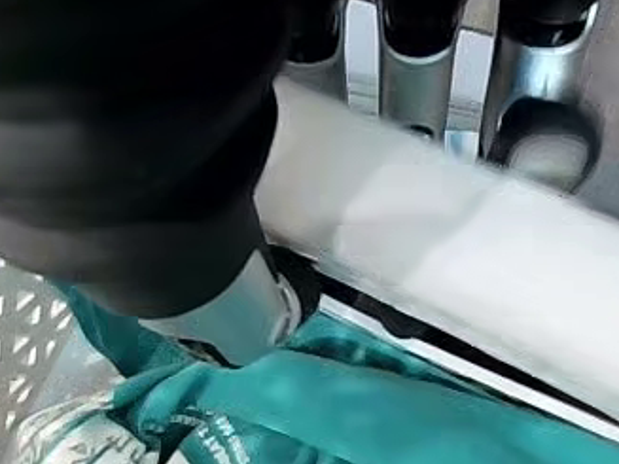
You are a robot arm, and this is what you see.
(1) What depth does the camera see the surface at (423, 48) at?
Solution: Approx. 12.5cm
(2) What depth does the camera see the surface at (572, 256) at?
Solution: Approx. 10.7cm
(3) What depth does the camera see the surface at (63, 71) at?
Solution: Approx. 5.6cm
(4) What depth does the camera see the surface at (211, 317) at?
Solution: Approx. 9.3cm
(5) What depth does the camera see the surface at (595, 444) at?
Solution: Approx. 13.0cm
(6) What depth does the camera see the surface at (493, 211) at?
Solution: Approx. 10.9cm
